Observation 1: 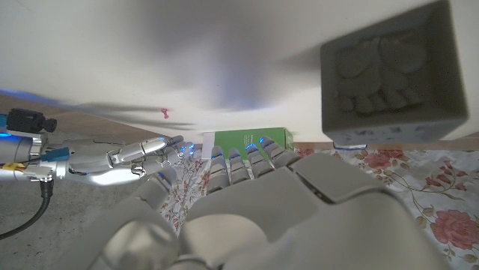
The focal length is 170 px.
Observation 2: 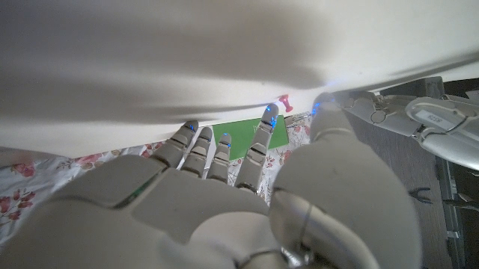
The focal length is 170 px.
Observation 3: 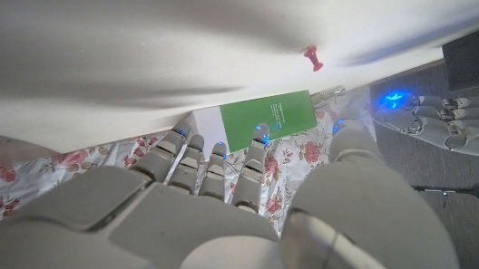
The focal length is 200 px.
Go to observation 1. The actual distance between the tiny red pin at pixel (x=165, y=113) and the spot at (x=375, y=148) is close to 60.8 centimeters.
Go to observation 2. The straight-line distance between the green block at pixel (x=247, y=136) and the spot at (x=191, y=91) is 19.9 centimeters.
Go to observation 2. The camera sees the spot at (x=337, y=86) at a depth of 17.4 centimeters.
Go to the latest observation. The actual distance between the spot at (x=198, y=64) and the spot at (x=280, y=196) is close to 63.6 centimeters.
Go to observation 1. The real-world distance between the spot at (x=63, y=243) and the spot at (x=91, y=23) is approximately 91.9 centimeters.
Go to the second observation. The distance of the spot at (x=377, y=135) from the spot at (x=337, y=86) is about 224.4 centimeters.
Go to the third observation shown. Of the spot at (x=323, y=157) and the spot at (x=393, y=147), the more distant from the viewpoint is the spot at (x=393, y=147).
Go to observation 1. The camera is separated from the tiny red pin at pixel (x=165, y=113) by 29.5 centimeters.
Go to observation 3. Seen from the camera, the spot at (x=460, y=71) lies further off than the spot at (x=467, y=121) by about 6.1 centimeters.
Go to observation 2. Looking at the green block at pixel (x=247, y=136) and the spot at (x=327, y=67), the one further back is the green block at pixel (x=247, y=136).
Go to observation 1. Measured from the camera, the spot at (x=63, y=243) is 66.1 centimeters away.
